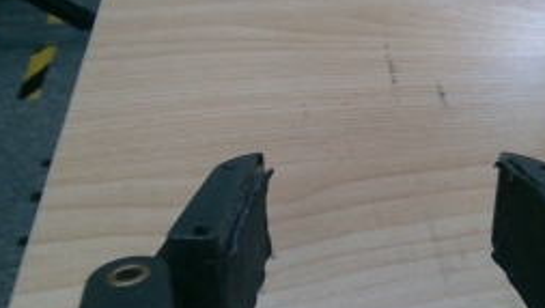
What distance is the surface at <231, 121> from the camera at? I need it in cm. about 21.1 cm
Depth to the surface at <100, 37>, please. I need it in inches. about 10.1 in
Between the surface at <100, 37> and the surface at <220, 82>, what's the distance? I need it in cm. about 7.6 cm
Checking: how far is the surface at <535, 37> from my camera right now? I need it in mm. about 229 mm
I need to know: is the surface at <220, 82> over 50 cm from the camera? nope
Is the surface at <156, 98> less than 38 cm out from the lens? yep
